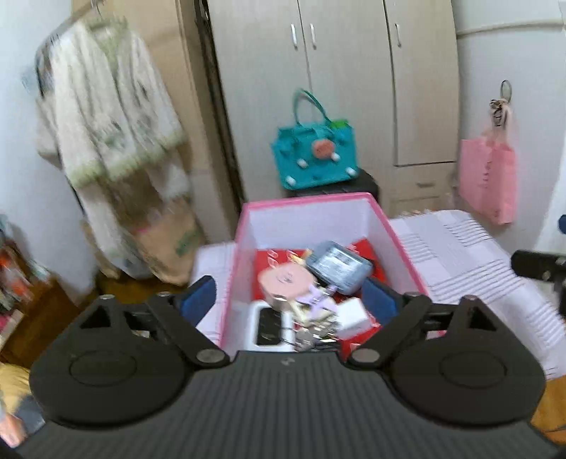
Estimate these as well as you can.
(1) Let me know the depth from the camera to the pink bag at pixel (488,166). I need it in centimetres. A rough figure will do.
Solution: 78 centimetres from the camera.
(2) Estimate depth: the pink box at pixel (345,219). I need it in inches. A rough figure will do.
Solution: About 17 inches from the camera.
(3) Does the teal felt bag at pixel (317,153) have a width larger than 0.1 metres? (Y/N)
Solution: Y
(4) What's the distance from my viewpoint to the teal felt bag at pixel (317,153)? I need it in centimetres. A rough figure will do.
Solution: About 92 centimetres from the camera.
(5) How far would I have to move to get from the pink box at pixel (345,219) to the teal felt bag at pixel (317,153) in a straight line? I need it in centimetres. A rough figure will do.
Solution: Close to 53 centimetres.
